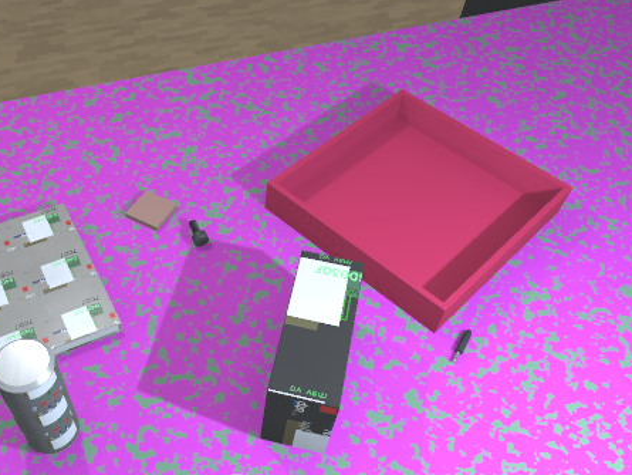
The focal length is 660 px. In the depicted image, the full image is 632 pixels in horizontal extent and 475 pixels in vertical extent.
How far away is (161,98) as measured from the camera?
97.1 centimetres

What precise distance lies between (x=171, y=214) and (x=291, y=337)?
0.969 ft

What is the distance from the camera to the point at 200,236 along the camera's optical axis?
78.1 centimetres

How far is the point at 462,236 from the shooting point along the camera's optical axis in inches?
33.60

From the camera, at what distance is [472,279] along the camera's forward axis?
2.478 ft

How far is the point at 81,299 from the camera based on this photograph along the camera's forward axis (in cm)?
70.3

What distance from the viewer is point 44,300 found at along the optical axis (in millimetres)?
695

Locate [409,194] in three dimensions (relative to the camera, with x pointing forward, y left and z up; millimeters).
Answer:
(893, -119, 55)

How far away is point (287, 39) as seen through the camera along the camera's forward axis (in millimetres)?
2501

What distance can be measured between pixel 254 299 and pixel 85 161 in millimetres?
316

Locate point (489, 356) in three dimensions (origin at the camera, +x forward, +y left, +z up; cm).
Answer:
(74.3, -18.8, -13.1)

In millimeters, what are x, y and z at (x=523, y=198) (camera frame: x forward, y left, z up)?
(912, -266, 48)

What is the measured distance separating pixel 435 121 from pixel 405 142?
47mm

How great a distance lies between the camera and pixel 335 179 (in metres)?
0.895

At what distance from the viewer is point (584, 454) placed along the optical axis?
67.9 centimetres

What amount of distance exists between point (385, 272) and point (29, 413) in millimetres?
408

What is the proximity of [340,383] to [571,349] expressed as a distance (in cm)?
31.7
